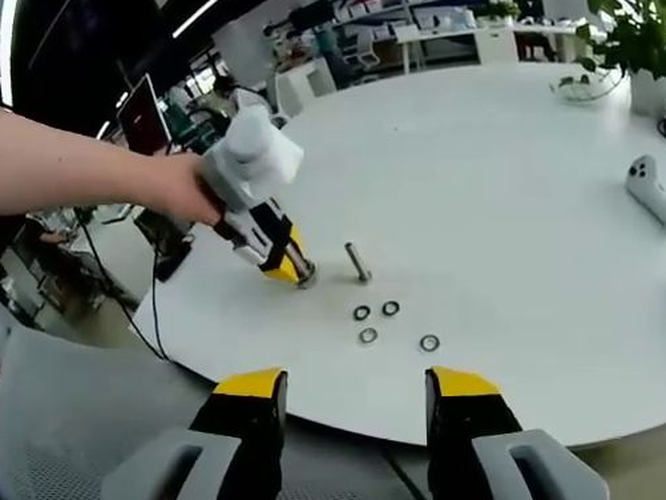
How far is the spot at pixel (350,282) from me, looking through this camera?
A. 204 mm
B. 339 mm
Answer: B.
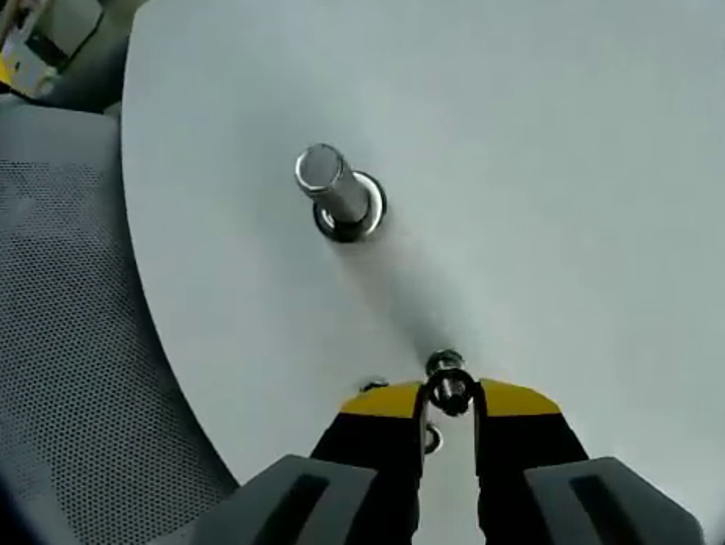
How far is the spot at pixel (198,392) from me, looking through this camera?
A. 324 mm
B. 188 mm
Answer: B.
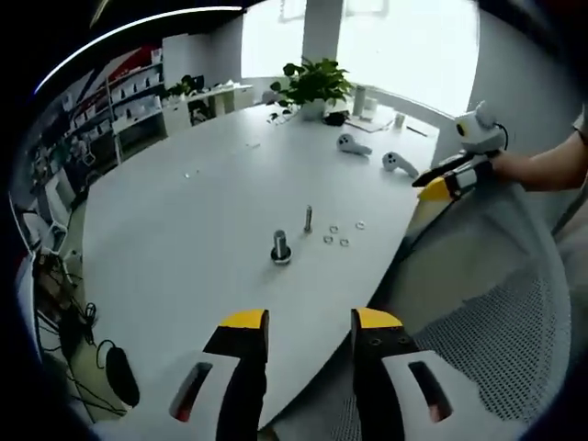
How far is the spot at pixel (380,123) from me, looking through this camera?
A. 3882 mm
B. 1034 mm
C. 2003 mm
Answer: B.
